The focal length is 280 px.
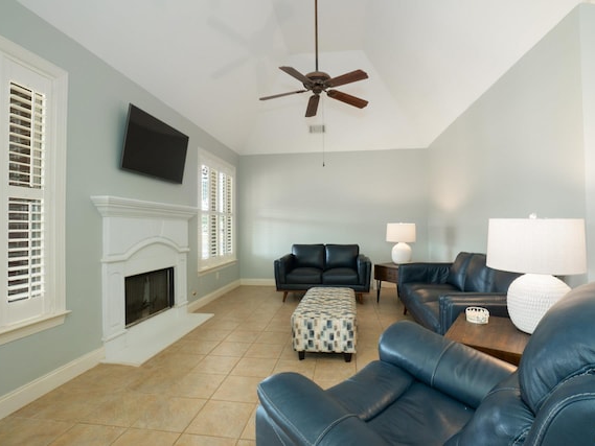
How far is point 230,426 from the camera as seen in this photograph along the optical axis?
5.73ft

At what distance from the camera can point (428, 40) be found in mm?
3045

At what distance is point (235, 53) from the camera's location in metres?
3.76

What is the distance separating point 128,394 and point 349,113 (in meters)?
4.99

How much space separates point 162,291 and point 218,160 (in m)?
2.46

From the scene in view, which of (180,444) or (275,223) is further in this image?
(275,223)

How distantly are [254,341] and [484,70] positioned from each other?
368 centimetres

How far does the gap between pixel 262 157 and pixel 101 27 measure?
362 centimetres

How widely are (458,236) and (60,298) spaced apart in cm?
446

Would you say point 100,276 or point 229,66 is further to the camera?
point 229,66

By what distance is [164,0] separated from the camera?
2.64 m

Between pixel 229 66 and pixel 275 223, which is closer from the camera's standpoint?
pixel 229 66

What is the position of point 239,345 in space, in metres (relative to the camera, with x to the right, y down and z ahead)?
(-0.58, 1.26, 2.93)

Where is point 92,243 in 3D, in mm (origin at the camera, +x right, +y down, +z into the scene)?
(-1772, 182, 2517)

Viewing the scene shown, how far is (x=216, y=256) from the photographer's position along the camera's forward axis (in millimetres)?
4994

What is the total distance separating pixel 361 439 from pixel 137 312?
3013mm

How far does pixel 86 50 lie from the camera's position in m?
2.45

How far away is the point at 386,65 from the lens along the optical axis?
417 cm

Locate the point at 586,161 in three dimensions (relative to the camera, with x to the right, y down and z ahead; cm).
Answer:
(195, -42, 185)

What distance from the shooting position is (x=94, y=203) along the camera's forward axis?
2.52m

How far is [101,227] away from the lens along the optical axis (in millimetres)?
2618

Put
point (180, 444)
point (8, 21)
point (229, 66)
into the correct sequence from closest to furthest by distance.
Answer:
1. point (180, 444)
2. point (8, 21)
3. point (229, 66)

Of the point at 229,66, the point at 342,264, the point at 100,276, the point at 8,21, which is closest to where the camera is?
the point at 8,21
